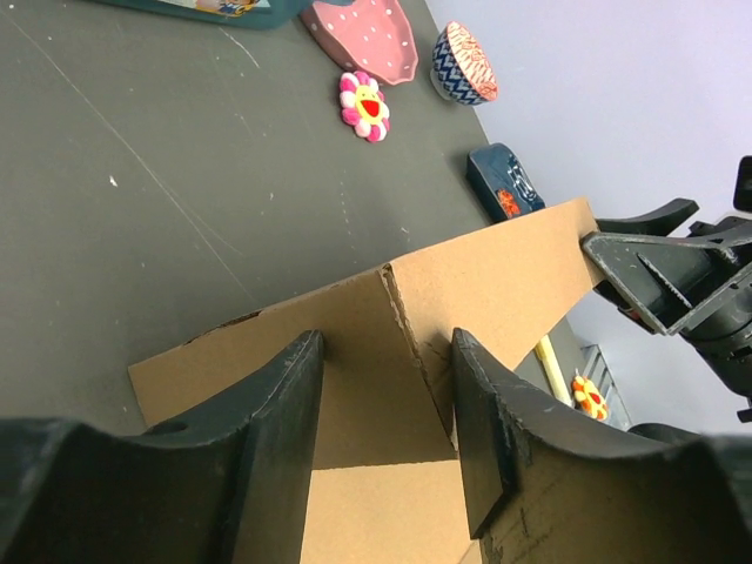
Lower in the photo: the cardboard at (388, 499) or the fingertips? The cardboard at (388, 499)
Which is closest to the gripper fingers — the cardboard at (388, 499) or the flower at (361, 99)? The cardboard
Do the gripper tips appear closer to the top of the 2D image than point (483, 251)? No
